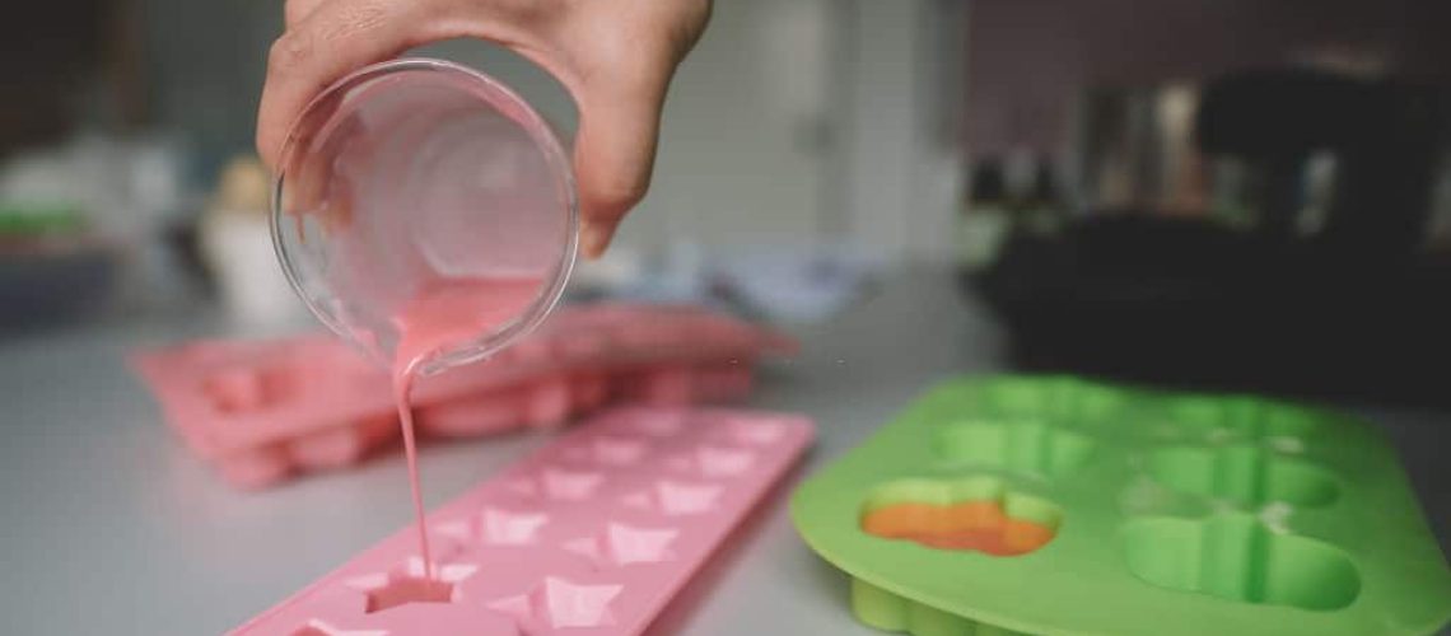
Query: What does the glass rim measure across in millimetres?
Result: It's about 75 mm across.
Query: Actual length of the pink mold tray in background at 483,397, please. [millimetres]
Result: Roughly 231 mm at its longest.
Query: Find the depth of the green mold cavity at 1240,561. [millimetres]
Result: Looks like 338 mm.
